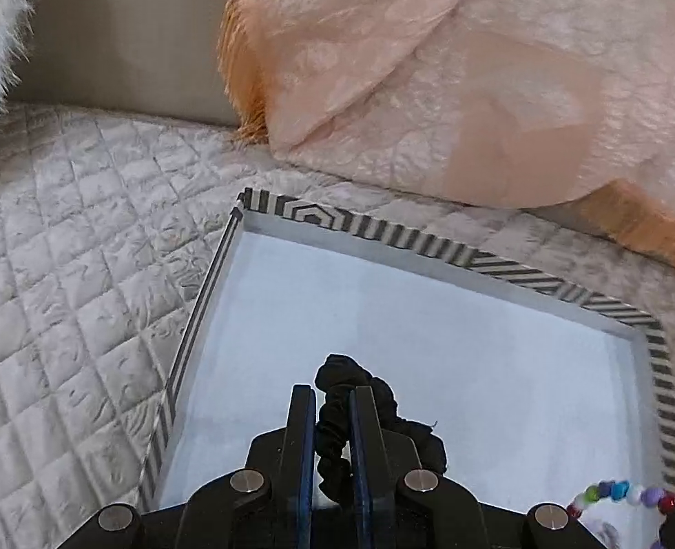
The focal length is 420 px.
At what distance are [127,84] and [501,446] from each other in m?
0.41

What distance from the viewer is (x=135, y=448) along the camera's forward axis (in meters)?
0.18

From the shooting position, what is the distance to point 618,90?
23.3cm

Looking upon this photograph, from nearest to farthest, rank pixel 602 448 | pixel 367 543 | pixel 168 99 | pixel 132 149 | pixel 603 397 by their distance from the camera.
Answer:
1. pixel 367 543
2. pixel 602 448
3. pixel 603 397
4. pixel 132 149
5. pixel 168 99

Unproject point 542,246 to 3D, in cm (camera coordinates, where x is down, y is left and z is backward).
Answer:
(-2.6, -17.5, -33.5)

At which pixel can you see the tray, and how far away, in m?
[479,256], 0.257 m

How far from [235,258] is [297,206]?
4.9cm

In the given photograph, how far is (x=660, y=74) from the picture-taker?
0.22 meters

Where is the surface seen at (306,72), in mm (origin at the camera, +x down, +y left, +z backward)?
(-138, 21, -266)

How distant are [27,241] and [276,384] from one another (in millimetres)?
195

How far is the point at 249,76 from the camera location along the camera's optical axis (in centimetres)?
26.5

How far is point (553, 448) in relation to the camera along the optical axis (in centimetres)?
22.8

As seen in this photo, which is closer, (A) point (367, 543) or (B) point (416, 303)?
(A) point (367, 543)

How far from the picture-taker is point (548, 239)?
1.121ft

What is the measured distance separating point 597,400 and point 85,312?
34.5cm

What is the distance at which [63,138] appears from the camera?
295mm

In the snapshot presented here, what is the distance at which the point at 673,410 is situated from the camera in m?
0.23

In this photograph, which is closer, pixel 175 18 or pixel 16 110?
pixel 175 18
